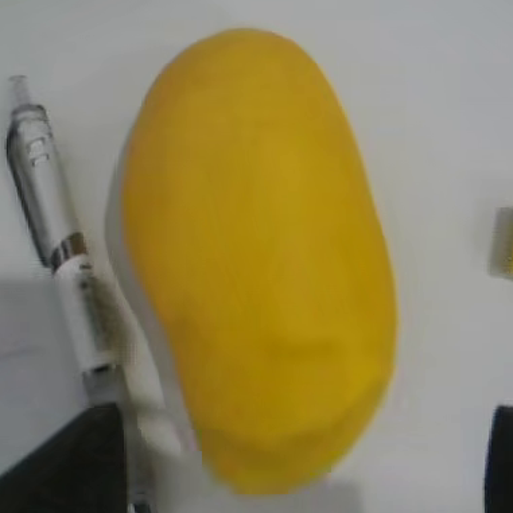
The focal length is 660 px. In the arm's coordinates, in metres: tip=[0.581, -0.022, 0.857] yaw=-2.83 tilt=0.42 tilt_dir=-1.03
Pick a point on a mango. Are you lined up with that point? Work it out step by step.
Mango: at (255, 245)
Going straight down, the gripper lands at: (313, 417)
Error right in the image ~ -0.013 m
Error up in the image ~ 0.040 m
Image right, in the arm's axes = (cos(yaw), sin(yaw)) = (cos(-2.83), sin(-2.83)) = (-0.952, -0.307)
Image up, in the arm's axes = (-sin(yaw), cos(yaw)) = (0.307, -0.952)
Move = error right * image right + error up * image up = -0.013 * (-0.952, -0.307) + 0.040 * (0.307, -0.952) = (0.025, -0.034) m
Goal = tip + move = (0.581, -0.022) + (0.025, -0.034) = (0.606, -0.056) m
Distance to move = sqrt(0.025**2 + (-0.034)**2) = 0.042 m
Lined up (within 0.02 m)? 0.042 >= 0.02, so no
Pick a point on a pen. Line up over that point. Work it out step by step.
Pen: at (78, 302)
Going straight down, the gripper lands at: (313, 417)
Error right in the image ~ -0.070 m
Error up in the image ~ 0.027 m
Image right, in the arm's axes = (cos(yaw), sin(yaw)) = (cos(-2.83), sin(-2.83)) = (-0.952, -0.307)
Image up, in the arm's axes = (-sin(yaw), cos(yaw)) = (0.307, -0.952)
Move = error right * image right + error up * image up = -0.070 * (-0.952, -0.307) + 0.027 * (0.307, -0.952) = (0.075, -0.004) m
Goal = tip + move = (0.581, -0.022) + (0.075, -0.004) = (0.656, -0.026) m
Distance to move = sqrt(0.075**2 + (-0.004)**2) = 0.075 m
Lined up already (within 0.02 m)? 0.075 >= 0.02, so no
